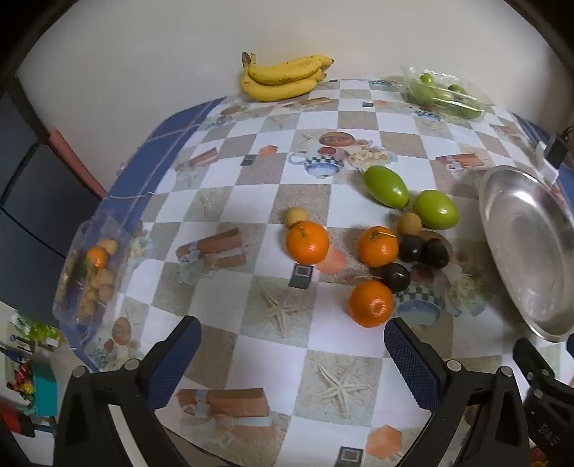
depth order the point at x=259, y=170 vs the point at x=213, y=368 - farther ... The point at x=259, y=170.
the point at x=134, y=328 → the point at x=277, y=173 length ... 28.2 cm.
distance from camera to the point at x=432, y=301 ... 16.7 cm.
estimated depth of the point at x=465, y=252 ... 17.8 cm.
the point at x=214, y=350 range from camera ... 19.2 cm.
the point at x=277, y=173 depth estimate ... 28.1 cm.
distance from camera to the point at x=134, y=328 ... 22.3 cm.
